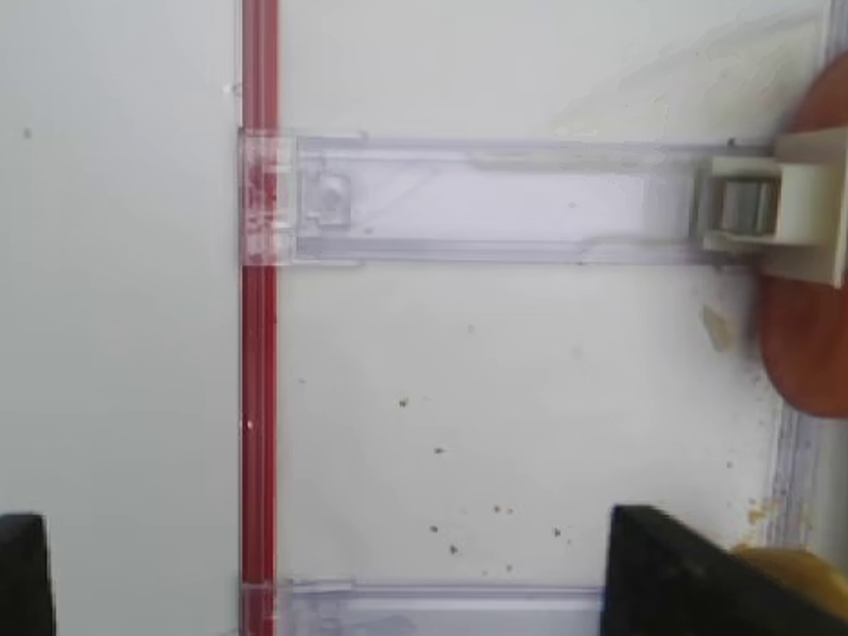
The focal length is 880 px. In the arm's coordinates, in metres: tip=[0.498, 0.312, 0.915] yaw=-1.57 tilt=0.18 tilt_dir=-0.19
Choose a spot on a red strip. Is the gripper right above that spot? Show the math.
Red strip: at (261, 338)
Going straight down, the gripper lands at: (306, 361)
Error right in the picture ≈ -0.014 m
Error up in the picture ≈ 0.007 m
Picture right, in the arm's axes = (cos(yaw), sin(yaw)) = (cos(-1.57), sin(-1.57)) = (0.001, -1.000)
Picture up, in the arm's axes = (-sin(yaw), cos(yaw)) = (1.000, 0.001)
Move = error right × picture right + error up × picture up = -0.014 × (0.001, -1.000) + 0.007 × (1.000, 0.001) = (0.007, 0.014) m
Target = tip + move = (0.498, 0.312) + (0.007, 0.014) = (0.505, 0.326) m
Length of the move = √(0.007² + 0.014²) = 0.016 m
Lined up (within 0.02 m)? 0.016 < 0.02, so yes
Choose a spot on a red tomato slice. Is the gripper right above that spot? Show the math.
Red tomato slice: at (838, 318)
Going straight down, the gripper lands at: (306, 361)
Error right in the picture ≈ 0.130 m
Error up in the picture ≈ 0.019 m
Picture right, in the arm's axes = (cos(yaw), sin(yaw)) = (cos(-1.57), sin(-1.57)) = (0.001, -1.000)
Picture up, in the arm's axes = (-sin(yaw), cos(yaw)) = (1.000, 0.001)
Move = error right × picture right + error up × picture up = 0.130 × (0.001, -1.000) + 0.019 × (1.000, 0.001) = (0.019, -0.130) m
Target = tip + move = (0.498, 0.312) + (0.019, -0.130) = (0.517, 0.182) m
Length of the move = √(0.019² + (-0.130)²) = 0.131 m
Lined up (within 0.02 m)? 0.131 ≥ 0.02, so no
